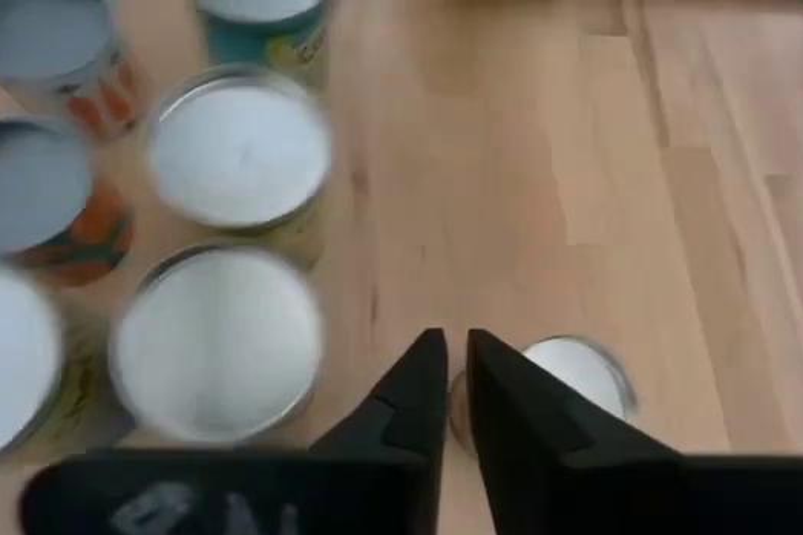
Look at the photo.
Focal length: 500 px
Which side of the frame should the arm head for if it wants to touch the pineapple-labelled can @ x=14, y=393: right or left?
left
Pick the item nearer the photo's right edge: the pineapple-labelled can @ x=14, y=393 or the white-topped can @ x=239, y=147?
the white-topped can
In a Cartesian frame with y pointing up over the image, would subtracting the y of the white-topped can @ x=239, y=147 from the y of the pineapple-labelled can @ x=14, y=393 give a positive or negative number?
negative
